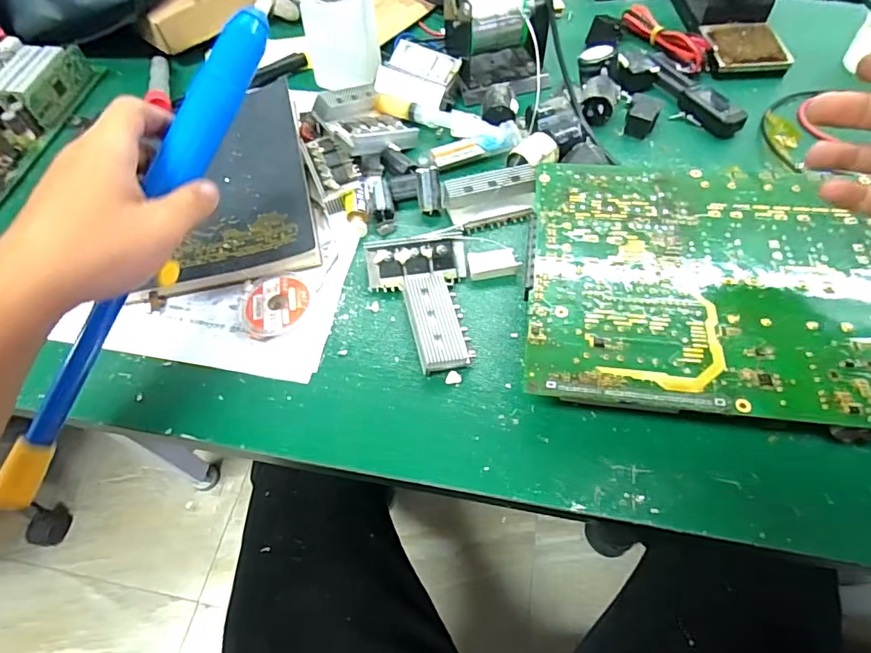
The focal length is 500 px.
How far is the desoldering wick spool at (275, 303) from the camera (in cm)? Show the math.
Edge pixels: (242, 306), (308, 306)
Actual span: about 4.6 cm
Span in pixels = 308 - 242 = 66 px
Depth = focal length * actual span / span in pixels = 500 * 4.6 / 66 = 34.8 cm
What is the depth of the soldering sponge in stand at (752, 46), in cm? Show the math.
Edge pixels: (709, 60), (793, 57)
Actual span: about 8.3 cm
Span in pixels = sqrt((793 - 709)^2 + (60 - 57)^2) = 84 px
Depth = focal length * actual span / span in pixels = 500 * 8.3 / 84 = 49.4 cm
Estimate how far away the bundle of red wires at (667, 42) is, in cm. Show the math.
Edge pixels: (625, 10), (704, 65)
Actual span: about 9.5 cm
Span in pixels = sqrt((704 - 625)^2 + (65 - 10)^2) = 96 px
Depth = focal length * actual span / span in pixels = 500 * 9.5 / 96 = 49.5 cm
